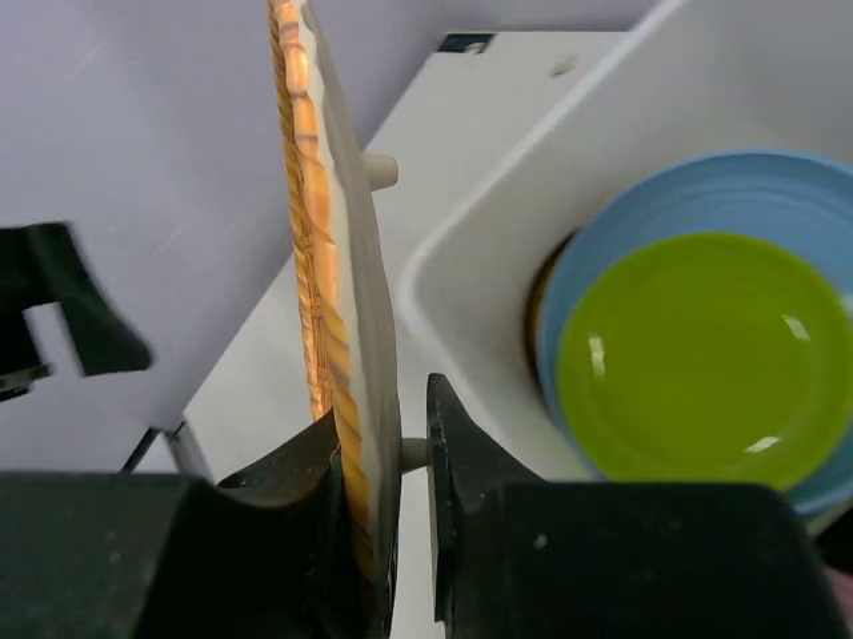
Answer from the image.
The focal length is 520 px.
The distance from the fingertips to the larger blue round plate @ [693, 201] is 24.2 centimeters.
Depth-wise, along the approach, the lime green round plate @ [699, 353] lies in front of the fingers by 8.8 centimeters.
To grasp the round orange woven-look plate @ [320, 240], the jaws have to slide left.
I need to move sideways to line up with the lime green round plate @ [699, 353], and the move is 15.5 centimeters to the right.
